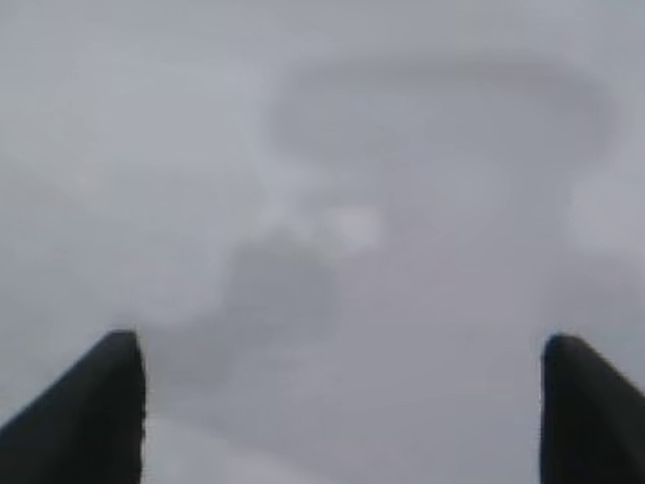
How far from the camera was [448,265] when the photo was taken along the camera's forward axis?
10.15 inches

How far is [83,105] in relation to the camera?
0.274m

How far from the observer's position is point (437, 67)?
0.258m

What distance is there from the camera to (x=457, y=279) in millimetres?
257

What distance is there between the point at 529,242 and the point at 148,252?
0.108m

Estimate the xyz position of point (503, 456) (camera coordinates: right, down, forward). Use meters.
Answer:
(0.048, 0.056, 0.250)

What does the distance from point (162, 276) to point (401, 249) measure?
6.9 cm

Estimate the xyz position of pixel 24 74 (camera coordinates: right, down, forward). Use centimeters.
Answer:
(-9.0, -5.0, 27.8)

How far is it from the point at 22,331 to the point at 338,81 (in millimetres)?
117

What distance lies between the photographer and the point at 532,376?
251 mm

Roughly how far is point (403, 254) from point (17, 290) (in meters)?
0.113

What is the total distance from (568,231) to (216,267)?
0.321ft

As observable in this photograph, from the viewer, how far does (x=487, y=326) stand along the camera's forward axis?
250mm

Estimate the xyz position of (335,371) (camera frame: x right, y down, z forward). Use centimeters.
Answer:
(0.4, 3.5, 25.7)

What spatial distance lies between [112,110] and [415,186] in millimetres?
93

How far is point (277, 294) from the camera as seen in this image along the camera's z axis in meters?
0.259

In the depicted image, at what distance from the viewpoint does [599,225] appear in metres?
0.245

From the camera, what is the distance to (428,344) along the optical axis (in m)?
0.253
